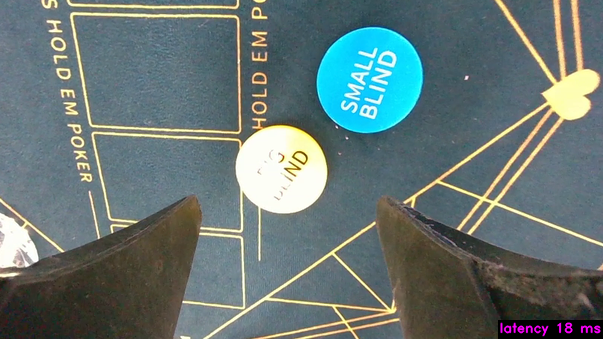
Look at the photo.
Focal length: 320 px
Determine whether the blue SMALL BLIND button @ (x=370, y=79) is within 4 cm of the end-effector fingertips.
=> No
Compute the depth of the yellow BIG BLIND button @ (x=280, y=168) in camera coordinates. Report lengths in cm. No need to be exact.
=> 18 cm
